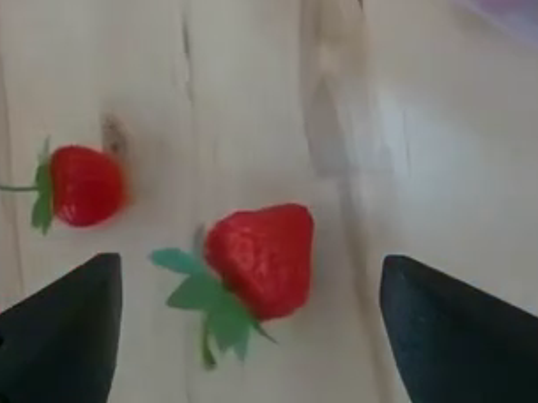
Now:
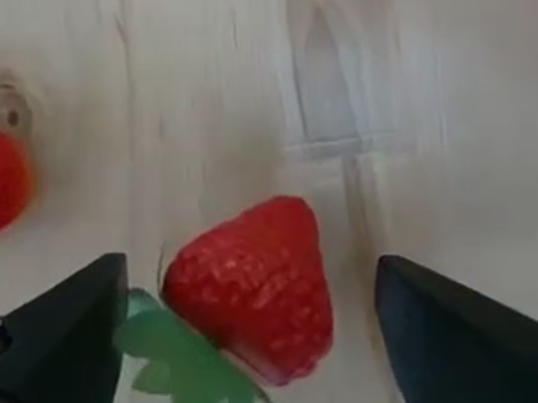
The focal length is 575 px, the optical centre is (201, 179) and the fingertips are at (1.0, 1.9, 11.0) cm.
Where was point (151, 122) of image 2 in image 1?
[208, 153]
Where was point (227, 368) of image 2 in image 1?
[234, 304]
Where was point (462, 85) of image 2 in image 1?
[422, 131]
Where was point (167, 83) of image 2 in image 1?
[219, 128]
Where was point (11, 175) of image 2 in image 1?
[113, 184]
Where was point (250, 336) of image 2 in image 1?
[251, 290]
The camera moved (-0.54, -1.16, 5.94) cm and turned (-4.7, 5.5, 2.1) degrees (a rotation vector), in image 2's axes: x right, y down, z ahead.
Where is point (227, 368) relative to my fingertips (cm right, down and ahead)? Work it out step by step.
In image 1: (234, 304)
Lens distortion: small
Corrected for the turn = (234, 304) rotated by (4.7, -5.5, -2.1) degrees = (182, 255)
Shift in y = 255 - 368 = -113 px
Pixels from centre = 255 - 179 = 76 px
Depth = (focal length × move down - pixels from centre × move ahead) / shift = (575 × (-1.16) - 76 × 5.94) / (-113) = (-667 - 451.44) / (-113) = -1118.44 / (-113) = 9.9 cm
Right of the camera = (x - centre x) × depth / focal length = (227 - 201) × 9.9 / 575 = 0.4 cm
Down from the camera = (y - centre y) × depth / focal length = (368 - 179) × 9.9 / 575 = 3.3 cm
From the fingertips = (right, down, depth) - fingertips = (0.4, 3.3, 9.9) - (1.0, 1.9, 11.0) = (-0.6, 1.4, -1.1) cm
Would the fingertips close on that exact spot? yes
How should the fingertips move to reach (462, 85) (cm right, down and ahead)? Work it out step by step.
In image 1: (422, 131)
Lens distortion: small
Corrected for the turn = (422, 131) rotated by (4.7, -5.5, -2.1) degrees = (360, 78)
Shift in x = 360 - 462 = -102 px
Pixels from centre = 360 - 201 = 159 px
Depth = (focal length × move right - pixels from centre × move ahead) / shift = (575 × (-0.54) - 159 × 5.94) / (-102) = (-310.5 - 944.46) / (-102) = -1254.96 / (-102) = 12.3 cm
Right of the camera = (x - centre x) × depth / focal length = (462 - 201) × 12.3 / 575 = 5.6 cm
Down from the camera = (y - centre y) × depth / focal length = (85 - 179) × 12.3 / 575 = -2.0 cm
From the fingertips = (right, down, depth) - fingertips = (5.6, -2.0, 12.3) - (1.0, 1.9, 11.0) = (4.6, -3.9, 1.3) cm
Would the fingertips close on that exact spot? no
